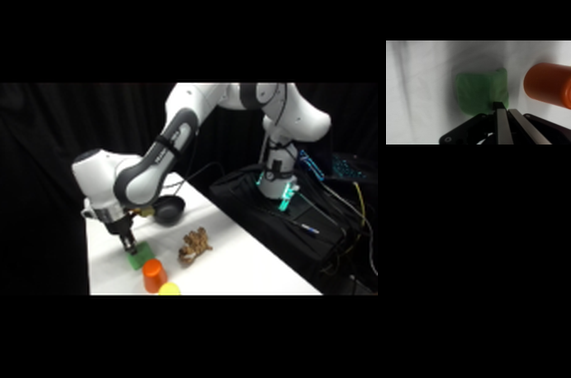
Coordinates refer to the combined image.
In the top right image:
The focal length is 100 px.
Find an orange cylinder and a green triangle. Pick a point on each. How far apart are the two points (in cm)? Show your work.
Orange cylinder: pixel (548, 86), depth ≈ 15.7 cm
Green triangle: pixel (482, 93), depth ≈ 15.9 cm
Difference in the image plane ≈ 10.4 cm
Depth difference = 15.9 - 15.7 = 0.2 cm
Distance = sqrt(difference in the image plane^2 + depth difference^2) = sqrt(10.4^2 + 0.2^2) = 10.4 cm
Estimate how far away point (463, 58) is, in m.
0.185
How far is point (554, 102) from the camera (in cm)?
15.7
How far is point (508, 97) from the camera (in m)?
0.211
